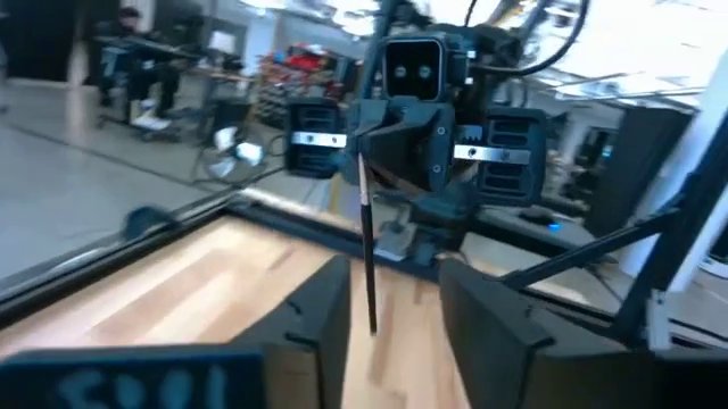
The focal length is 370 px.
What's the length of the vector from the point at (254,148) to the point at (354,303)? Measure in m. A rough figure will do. 2.8 meters
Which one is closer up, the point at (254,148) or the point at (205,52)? the point at (254,148)
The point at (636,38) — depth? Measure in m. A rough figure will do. 3.4 meters
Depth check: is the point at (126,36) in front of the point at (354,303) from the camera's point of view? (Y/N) N
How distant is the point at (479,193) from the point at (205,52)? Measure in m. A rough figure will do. 4.4 meters
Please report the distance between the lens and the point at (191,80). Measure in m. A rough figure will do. 4.0 meters
